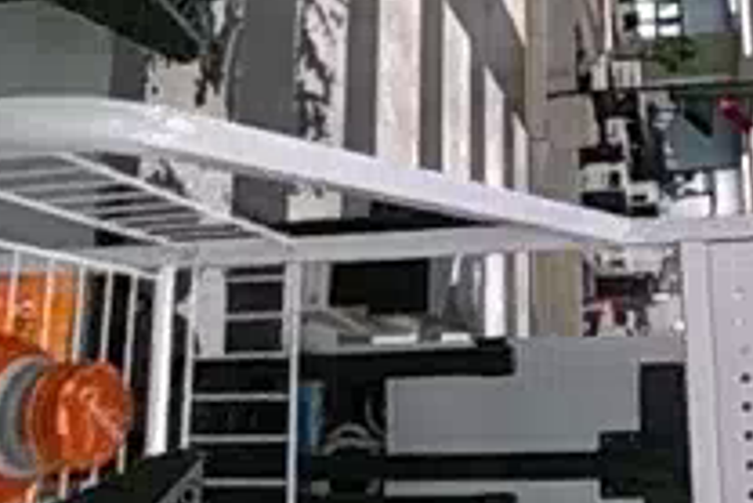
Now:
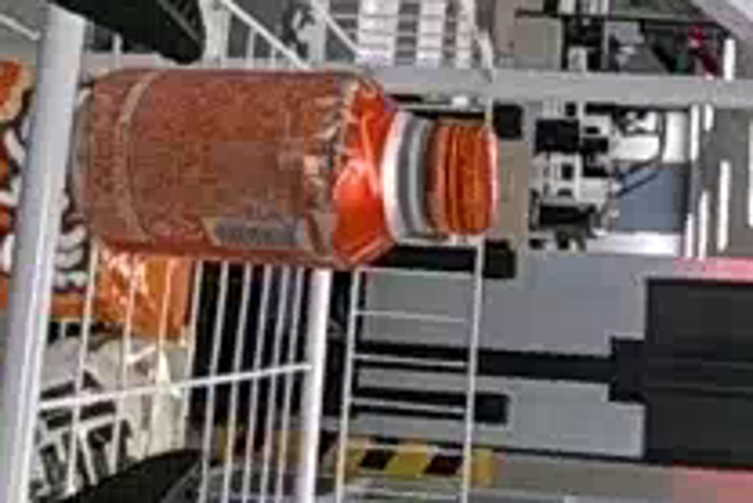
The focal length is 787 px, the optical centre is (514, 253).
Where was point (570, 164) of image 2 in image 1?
hidden
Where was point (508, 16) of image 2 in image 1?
[540, 98]
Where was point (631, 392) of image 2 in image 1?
[625, 486]
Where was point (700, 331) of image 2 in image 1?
hidden
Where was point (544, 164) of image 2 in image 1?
hidden
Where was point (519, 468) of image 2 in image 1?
out of view
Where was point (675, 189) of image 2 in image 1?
hidden
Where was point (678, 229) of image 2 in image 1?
hidden
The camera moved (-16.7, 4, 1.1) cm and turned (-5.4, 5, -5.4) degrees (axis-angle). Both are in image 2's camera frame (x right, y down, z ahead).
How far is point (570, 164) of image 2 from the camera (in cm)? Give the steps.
Match in image 1: hidden, so can't triangulate
Depth by eye ~ 858.7 cm
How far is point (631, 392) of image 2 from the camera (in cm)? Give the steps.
Match in image 1: (625, 486)
Lens distortion: small
Without the rotation = (625, 486) rotated by (5.4, -5, 5.4) degrees = (536, 412)
Parallax in x = 536 - 631 = -95 px
Pixels from centre = 536 - 514 = 22 px
Depth = (focal length * move right - pixels from centre * move ahead) / parallax = (787 * (-16.7) - 22 * 1.1) / (-95) = (-13142.9 - 24.2) / (-95) = -13167.1 / (-95) = 138.6 cm
